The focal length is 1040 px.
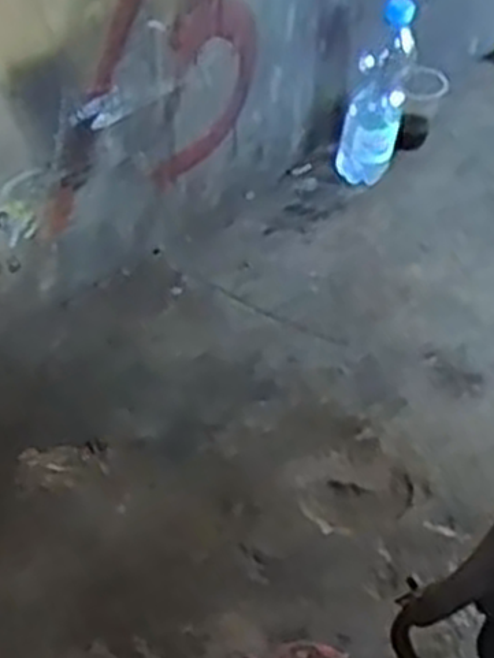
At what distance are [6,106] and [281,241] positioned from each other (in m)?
0.487

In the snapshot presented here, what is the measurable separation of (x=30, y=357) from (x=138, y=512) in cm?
25.4

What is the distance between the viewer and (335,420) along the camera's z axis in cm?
117.5

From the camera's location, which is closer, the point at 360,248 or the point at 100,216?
the point at 100,216

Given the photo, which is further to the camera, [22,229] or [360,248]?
[360,248]

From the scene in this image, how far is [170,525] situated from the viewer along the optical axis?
1.036 m

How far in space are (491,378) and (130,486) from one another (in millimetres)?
439

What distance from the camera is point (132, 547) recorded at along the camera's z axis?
3.328 ft

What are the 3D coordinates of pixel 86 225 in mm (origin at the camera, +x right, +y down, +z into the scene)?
(-183, -117, 1199)

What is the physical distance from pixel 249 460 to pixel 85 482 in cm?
18.2

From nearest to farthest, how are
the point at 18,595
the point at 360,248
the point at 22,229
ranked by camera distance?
the point at 18,595 < the point at 22,229 < the point at 360,248

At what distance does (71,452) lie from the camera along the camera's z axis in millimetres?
1109

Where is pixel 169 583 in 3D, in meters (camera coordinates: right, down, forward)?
(-0.074, 0.243, 0.975)

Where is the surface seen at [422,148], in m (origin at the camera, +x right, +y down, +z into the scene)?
(0.243, -0.249, 1.557)

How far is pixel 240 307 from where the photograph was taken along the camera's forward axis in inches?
50.95

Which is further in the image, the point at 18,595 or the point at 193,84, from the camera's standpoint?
the point at 193,84

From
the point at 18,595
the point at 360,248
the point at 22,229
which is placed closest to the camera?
the point at 18,595

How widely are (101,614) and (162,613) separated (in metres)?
0.057

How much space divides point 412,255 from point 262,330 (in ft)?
0.773

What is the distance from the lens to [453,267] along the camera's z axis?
1.358 meters

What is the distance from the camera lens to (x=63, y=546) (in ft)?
3.378

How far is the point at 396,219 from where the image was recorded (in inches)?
56.77

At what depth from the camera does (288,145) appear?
4.639ft
